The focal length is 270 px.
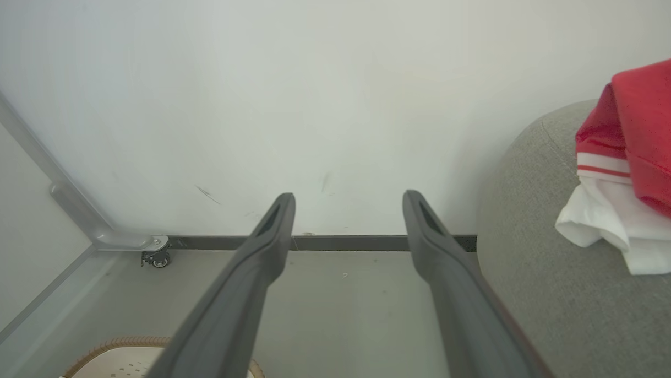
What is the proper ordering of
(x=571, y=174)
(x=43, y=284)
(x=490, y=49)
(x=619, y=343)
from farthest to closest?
(x=43, y=284) > (x=490, y=49) > (x=571, y=174) > (x=619, y=343)

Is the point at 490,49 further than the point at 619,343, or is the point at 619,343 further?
the point at 490,49

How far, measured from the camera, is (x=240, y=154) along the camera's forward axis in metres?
0.471

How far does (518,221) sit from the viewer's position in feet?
0.846

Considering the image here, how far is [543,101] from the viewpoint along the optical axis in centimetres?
33.4

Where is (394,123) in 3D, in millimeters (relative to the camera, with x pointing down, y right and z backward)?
(-93, 84, -390)

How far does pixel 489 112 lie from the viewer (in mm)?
355

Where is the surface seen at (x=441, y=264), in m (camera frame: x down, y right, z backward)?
(0.022, 0.030, -0.078)

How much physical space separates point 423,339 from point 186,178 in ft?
1.664

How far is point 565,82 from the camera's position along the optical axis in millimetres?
316

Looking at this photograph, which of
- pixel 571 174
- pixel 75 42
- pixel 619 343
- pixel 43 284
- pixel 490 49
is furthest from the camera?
pixel 43 284

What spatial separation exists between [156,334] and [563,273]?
0.630 meters

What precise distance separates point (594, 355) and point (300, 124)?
389 millimetres

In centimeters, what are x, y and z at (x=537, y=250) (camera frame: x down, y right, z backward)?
(5.1, 16.8, -22.3)

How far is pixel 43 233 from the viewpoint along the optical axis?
0.533 metres

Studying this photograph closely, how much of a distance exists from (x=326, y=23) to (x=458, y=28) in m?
0.152

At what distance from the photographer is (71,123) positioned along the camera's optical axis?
1.598 ft

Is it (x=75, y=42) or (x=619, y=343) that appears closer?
(x=619, y=343)

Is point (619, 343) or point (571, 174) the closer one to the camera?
point (619, 343)

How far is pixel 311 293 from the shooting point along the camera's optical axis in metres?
0.516

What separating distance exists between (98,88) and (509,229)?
623mm

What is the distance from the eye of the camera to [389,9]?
304mm

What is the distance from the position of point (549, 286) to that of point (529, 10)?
0.279 m
